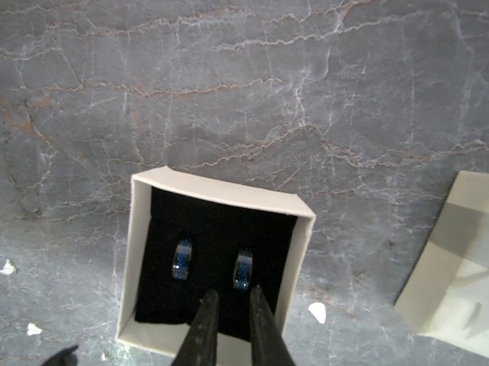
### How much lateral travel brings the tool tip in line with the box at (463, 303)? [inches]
4.0 in to the right

